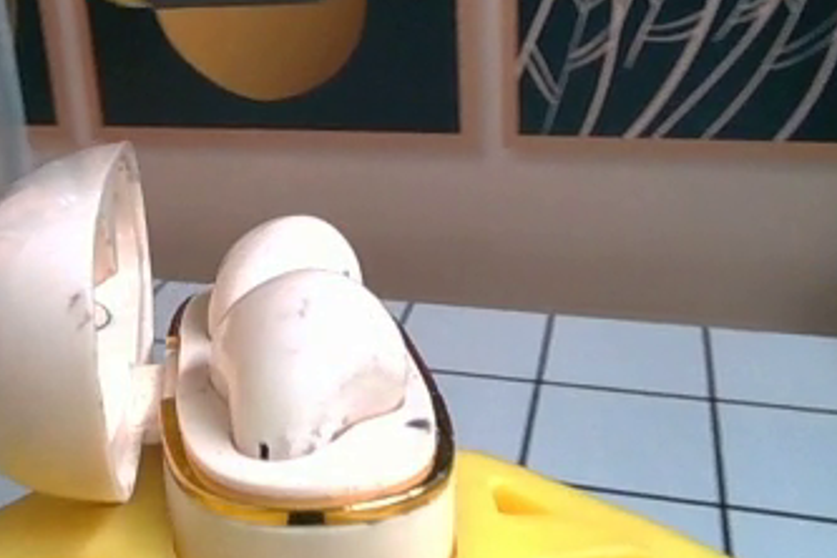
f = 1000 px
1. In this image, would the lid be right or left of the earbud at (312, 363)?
Left.
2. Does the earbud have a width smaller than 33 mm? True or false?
True.
